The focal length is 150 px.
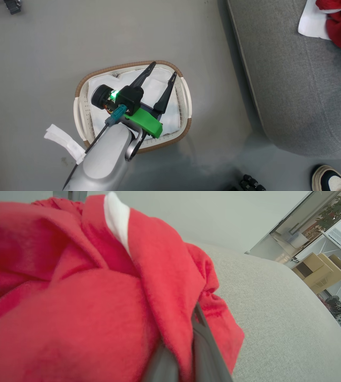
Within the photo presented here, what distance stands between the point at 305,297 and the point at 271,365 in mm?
451

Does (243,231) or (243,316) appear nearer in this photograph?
(243,316)

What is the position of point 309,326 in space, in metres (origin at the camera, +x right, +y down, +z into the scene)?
(0.363, 0.106, 0.369)

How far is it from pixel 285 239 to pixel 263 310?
184.78 inches

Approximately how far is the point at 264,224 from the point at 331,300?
234.7cm

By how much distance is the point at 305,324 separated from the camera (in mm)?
362

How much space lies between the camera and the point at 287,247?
3508mm

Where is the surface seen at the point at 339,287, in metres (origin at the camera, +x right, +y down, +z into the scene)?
(2.696, 0.013, 2.188)

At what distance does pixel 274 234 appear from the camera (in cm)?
368.7

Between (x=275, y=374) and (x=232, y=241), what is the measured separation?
767mm

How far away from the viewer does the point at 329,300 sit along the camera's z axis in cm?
209.5

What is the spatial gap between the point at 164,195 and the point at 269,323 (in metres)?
0.493

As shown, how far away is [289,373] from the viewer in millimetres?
224

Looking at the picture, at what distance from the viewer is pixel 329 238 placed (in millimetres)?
2340

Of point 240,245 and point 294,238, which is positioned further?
point 294,238

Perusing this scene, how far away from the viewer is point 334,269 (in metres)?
1.677

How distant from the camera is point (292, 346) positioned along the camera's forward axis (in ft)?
0.902

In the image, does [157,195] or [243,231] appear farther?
[243,231]

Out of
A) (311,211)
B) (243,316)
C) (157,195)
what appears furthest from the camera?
(311,211)

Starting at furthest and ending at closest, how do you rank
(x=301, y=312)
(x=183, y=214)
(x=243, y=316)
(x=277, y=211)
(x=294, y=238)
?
1. (x=294, y=238)
2. (x=277, y=211)
3. (x=183, y=214)
4. (x=301, y=312)
5. (x=243, y=316)

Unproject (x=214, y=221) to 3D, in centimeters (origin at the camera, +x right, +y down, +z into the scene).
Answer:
(19.8, -29.1, 68.1)

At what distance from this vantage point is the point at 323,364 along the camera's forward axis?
297mm

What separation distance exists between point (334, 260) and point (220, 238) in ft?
7.740
